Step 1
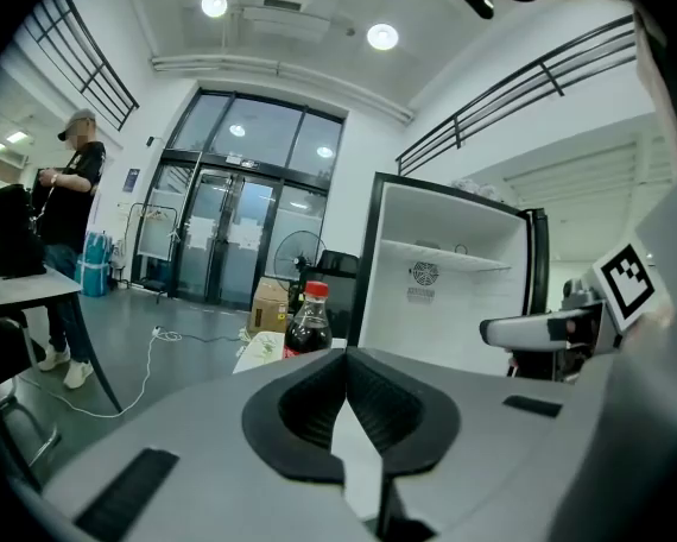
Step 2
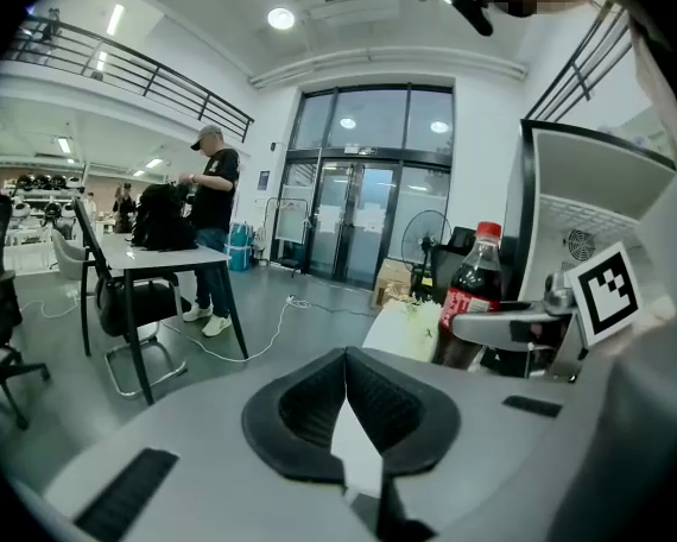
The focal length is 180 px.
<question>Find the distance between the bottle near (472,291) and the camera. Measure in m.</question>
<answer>0.16 metres</answer>
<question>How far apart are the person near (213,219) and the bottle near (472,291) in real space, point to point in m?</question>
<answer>1.54 metres</answer>
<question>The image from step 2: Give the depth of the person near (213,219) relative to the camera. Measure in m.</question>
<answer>1.17 metres</answer>
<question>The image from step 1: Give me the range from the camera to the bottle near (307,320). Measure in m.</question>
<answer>0.21 metres</answer>
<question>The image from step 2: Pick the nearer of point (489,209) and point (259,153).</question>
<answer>point (489,209)</answer>
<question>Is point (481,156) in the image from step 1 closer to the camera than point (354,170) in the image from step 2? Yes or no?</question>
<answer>yes</answer>
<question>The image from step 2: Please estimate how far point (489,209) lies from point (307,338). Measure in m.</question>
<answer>3.13 metres</answer>
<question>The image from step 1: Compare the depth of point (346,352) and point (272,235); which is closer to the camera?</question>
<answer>point (346,352)</answer>
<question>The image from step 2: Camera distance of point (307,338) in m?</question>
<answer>1.62 metres</answer>
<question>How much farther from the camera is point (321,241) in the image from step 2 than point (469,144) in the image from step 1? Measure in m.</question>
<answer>1.85 metres</answer>
